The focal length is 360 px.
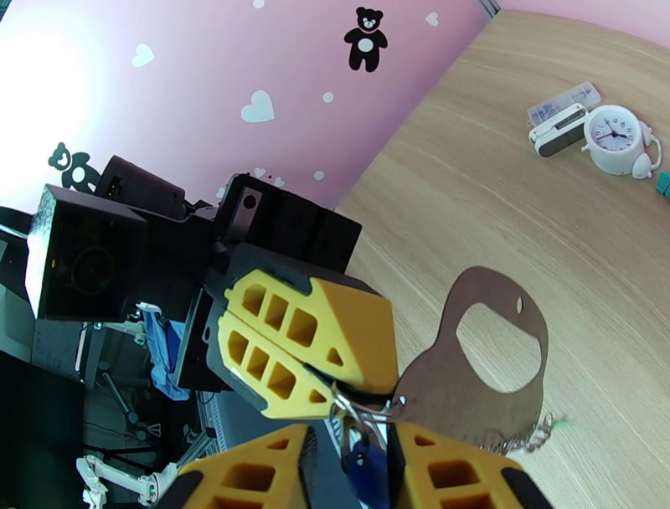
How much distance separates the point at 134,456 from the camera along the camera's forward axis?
1973 mm

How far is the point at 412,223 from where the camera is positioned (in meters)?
0.560

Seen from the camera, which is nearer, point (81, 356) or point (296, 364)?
point (296, 364)

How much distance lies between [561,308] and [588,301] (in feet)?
0.114

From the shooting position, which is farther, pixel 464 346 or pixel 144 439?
pixel 144 439

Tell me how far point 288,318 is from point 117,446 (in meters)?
2.876

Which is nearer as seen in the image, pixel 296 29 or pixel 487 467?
pixel 487 467

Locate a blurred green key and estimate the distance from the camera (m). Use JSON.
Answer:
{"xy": [564, 424], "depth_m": 0.287}

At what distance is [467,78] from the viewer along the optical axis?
58.7 cm

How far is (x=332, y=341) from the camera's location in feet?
0.327

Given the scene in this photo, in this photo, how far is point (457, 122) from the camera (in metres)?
0.567

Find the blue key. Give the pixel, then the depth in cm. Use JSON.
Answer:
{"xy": [363, 470], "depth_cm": 8.7}

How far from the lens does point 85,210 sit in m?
0.085

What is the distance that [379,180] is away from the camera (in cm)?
66.2

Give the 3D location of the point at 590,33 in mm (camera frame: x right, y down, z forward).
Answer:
(440, -415, 393)

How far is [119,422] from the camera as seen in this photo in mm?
2095

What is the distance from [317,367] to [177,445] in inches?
107.88

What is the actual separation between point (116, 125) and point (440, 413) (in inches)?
27.94

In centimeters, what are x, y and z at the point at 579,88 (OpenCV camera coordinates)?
(34.6, -26.1, 37.9)
